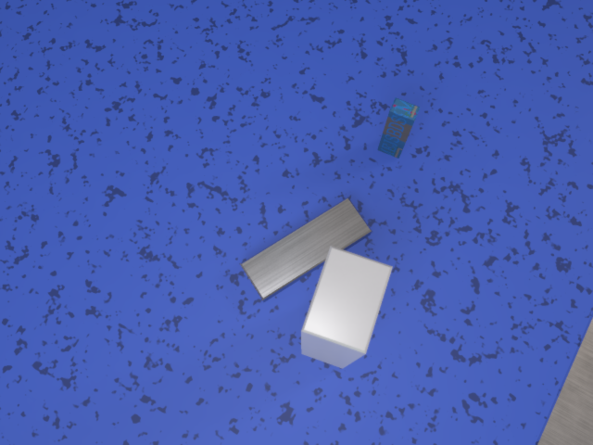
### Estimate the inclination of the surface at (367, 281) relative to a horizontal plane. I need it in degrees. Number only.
0

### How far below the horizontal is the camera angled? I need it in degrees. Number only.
73

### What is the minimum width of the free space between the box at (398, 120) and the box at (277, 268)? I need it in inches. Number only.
1.5

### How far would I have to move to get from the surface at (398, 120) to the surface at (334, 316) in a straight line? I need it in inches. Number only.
5.6

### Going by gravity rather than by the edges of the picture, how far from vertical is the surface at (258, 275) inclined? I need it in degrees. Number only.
90

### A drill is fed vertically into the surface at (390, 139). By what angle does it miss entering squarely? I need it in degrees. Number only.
90

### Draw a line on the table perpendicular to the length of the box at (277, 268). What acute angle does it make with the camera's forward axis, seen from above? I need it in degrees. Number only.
33

